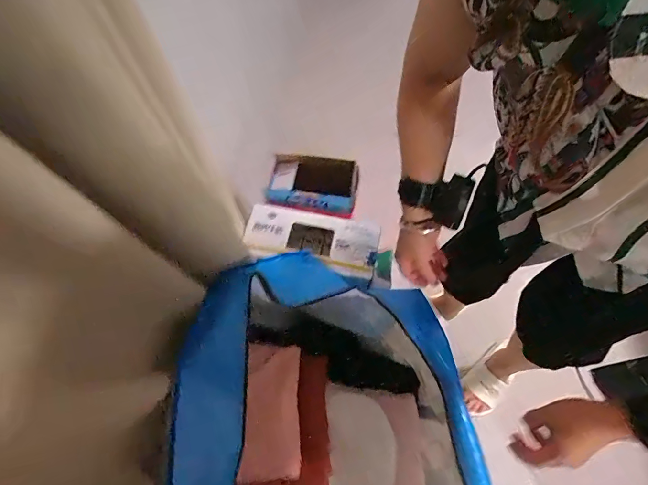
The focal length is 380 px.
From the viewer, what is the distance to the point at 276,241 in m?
0.839

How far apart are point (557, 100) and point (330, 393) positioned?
763 mm

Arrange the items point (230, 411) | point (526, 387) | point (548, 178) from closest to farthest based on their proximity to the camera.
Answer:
point (548, 178) → point (230, 411) → point (526, 387)

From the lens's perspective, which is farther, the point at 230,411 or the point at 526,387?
the point at 526,387

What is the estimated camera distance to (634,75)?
15.9cm

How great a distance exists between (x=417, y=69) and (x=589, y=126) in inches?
10.00

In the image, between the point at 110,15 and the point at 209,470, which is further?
the point at 209,470

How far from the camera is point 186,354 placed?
2.195 ft

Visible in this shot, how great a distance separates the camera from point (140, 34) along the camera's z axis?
38.3 cm

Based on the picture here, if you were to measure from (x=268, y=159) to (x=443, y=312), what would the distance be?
602 millimetres

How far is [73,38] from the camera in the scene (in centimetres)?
36.8

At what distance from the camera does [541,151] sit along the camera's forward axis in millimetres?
259

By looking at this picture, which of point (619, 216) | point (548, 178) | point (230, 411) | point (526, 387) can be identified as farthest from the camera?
point (526, 387)

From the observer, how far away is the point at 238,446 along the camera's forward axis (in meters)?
0.680

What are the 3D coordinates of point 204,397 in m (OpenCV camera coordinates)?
(-0.214, 0.277, 0.679)

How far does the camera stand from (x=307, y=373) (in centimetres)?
86.0

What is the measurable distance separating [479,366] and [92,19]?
106.2 centimetres

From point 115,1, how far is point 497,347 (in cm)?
107.4

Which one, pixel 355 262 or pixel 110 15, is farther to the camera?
pixel 355 262

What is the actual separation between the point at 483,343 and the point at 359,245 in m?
0.497

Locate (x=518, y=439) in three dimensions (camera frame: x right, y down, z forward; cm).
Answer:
(25.1, 25.5, 49.1)

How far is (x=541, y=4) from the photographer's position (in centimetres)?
20.9

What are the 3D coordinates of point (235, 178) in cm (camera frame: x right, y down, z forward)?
(-19.9, -14.4, 85.5)
